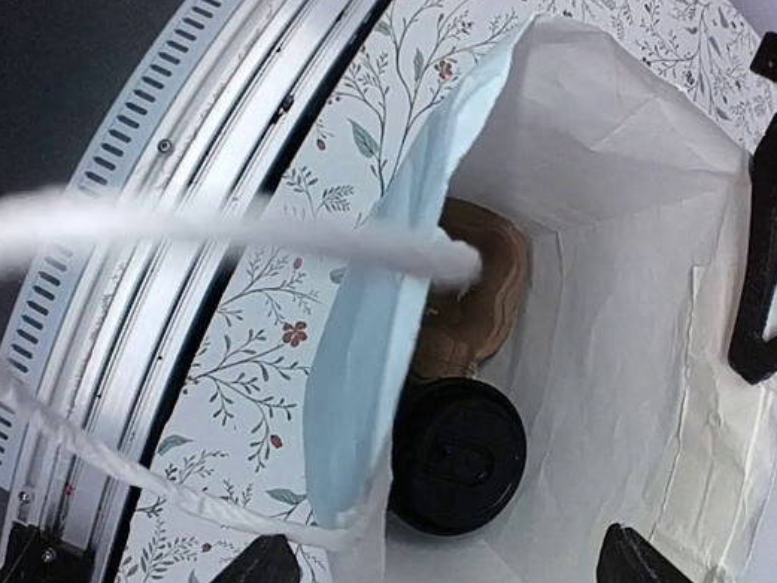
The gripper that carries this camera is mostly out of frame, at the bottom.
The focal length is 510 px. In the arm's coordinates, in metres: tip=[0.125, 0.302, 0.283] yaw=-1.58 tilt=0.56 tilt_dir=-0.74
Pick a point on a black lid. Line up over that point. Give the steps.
Black lid: pixel (460, 445)
Going straight down, the gripper lands at: (291, 367)
Gap right in the image: about 0.067 m
Gap up in the image: about -0.025 m
Image right, in the arm's axes = (cos(yaw), sin(yaw)) = (cos(-1.58), sin(-1.58)) = (-0.009, -1.000)
Image up, in the arm's axes = (-sin(yaw), cos(yaw)) = (1.000, -0.009)
Move = gap right * image right + gap up * image up = 0.067 * (-0.009, -1.000) + (-0.025) * (1.000, -0.009) = (-0.026, -0.067) m
New position = tip + move = (0.125, 0.302) + (-0.026, -0.067) = (0.099, 0.235) m
Distance to move = sqrt((-0.026)^2 + (-0.067)^2) = 0.072 m
Lined up before the move (within 0.02 m)? 0.072 >= 0.02, so no
